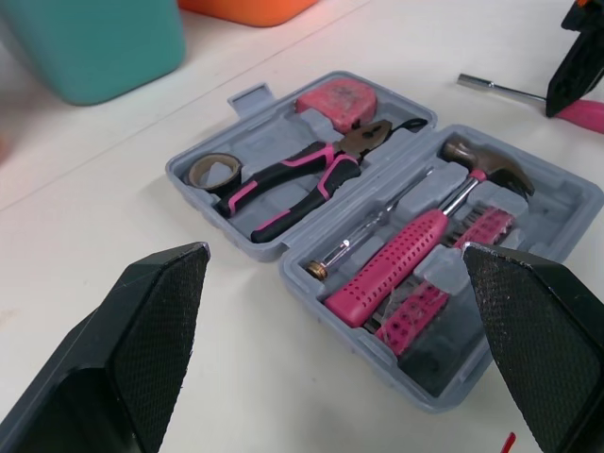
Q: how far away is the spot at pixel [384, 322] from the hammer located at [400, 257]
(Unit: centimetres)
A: About 4.3 cm, straight-line.
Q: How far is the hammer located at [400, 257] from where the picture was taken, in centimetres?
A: Roughly 22.2 cm from the viewpoint.
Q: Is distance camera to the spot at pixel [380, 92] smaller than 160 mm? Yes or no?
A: no
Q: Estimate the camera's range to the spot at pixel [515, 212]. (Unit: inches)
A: Estimated at 9.5 in.
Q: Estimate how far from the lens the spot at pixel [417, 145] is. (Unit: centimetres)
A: 28.6 cm, roughly.
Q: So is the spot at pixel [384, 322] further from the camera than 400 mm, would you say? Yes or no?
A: no
